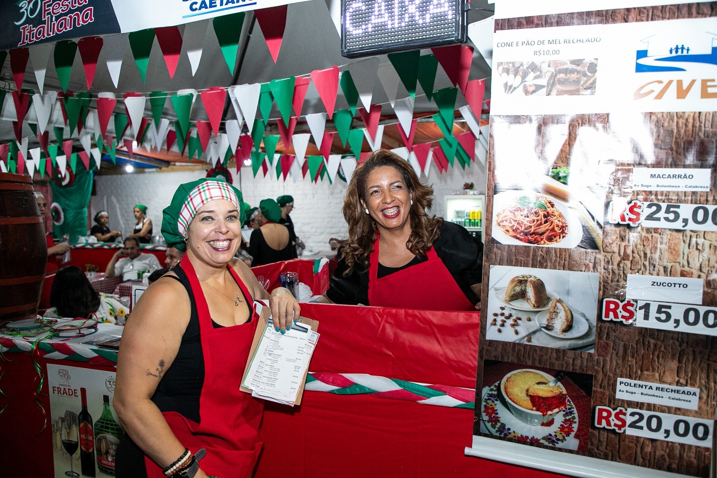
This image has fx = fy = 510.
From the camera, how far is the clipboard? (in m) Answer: ~1.4 metres.
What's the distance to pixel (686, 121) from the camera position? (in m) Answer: ~1.1 metres.
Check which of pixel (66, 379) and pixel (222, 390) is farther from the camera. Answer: Pixel (66, 379).
